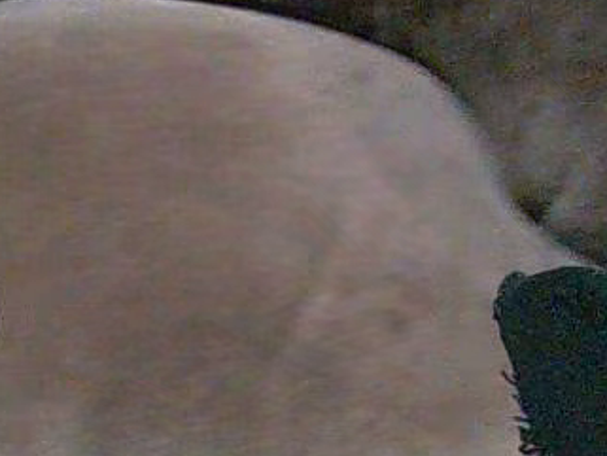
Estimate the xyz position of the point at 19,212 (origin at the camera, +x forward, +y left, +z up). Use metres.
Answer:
(0.398, 0.153, 0.008)

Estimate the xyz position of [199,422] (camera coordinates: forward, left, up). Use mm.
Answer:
(323, 44, -83)

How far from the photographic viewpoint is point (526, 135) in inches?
17.72

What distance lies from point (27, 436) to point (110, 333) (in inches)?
2.30

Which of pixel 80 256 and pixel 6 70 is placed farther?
pixel 6 70

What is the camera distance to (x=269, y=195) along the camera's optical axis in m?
0.43

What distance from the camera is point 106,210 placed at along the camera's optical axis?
0.40 metres

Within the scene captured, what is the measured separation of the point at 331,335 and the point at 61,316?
0.415ft

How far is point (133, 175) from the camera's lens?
16.94 inches

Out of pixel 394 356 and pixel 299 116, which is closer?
pixel 394 356

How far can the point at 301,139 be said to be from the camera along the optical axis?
0.48 metres

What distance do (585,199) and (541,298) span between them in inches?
13.44

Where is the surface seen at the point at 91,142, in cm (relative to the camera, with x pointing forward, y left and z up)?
(45.3, 12.9, 5.1)

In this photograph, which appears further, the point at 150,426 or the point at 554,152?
the point at 554,152

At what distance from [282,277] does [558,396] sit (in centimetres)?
28.8

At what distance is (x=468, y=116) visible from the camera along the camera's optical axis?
532 mm

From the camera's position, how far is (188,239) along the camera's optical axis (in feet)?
1.29

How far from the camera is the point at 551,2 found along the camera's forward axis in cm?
42.6

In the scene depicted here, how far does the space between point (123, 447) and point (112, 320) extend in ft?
0.20

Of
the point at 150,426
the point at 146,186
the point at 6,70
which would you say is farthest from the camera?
the point at 6,70

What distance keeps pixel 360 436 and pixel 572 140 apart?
0.19m

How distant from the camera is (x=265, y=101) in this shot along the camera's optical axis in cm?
51.8

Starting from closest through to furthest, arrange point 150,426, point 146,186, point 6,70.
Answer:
1. point 150,426
2. point 146,186
3. point 6,70
